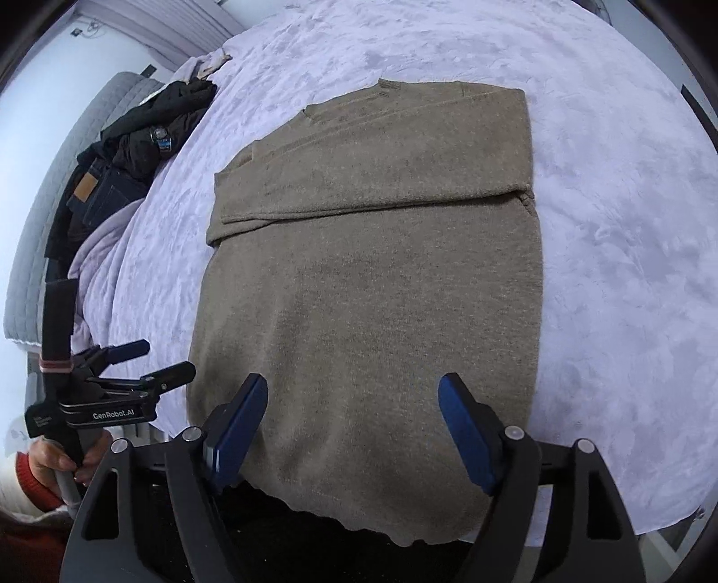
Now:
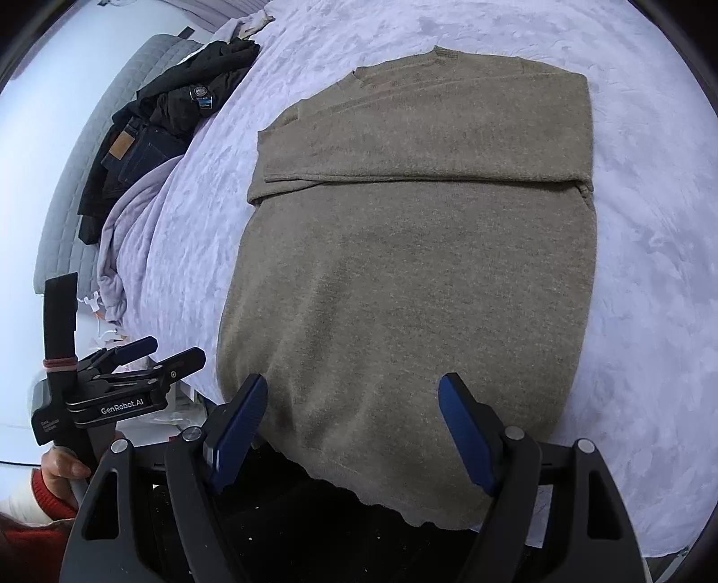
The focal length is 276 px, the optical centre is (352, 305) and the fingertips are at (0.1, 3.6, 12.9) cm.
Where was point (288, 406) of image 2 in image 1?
[261, 439]
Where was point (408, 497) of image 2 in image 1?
[392, 516]
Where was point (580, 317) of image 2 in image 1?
[533, 318]
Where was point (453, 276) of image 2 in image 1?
[404, 297]
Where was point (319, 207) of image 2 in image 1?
[274, 245]
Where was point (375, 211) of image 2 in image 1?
[327, 244]
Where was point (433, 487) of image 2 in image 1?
[416, 502]
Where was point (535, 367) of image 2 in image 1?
[495, 372]
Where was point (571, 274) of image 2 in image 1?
[519, 279]
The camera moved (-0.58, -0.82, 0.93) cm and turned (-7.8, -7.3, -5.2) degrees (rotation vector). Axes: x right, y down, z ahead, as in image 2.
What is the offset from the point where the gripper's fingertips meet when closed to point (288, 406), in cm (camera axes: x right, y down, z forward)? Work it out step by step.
Match in image 1: (261, 439)
Lens distortion: too large to triangulate
Depth ≈ 26.6 cm
Right of the camera ≈ -6.5 cm
Down from the camera ≈ 10.4 cm
From the fingertips = (right, down, depth) - fingertips = (-6.5, 10.4, 26.6) - (0.1, 3.6, 12.9) = (-6.6, 6.8, 13.7) cm
Between the fingers? no
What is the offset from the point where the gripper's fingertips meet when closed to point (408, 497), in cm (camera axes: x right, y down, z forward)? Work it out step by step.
Match in image 1: (392, 516)
Lens distortion: too large to triangulate
Depth ≈ 18.6 cm
Right of the camera ≈ 4.7 cm
Down from the camera ≈ 16.0 cm
From the fingertips = (right, down, depth) - fingertips = (4.7, 16.0, 18.6) - (0.1, 3.6, 12.9) = (4.6, 12.4, 5.7) cm
Between the fingers? no
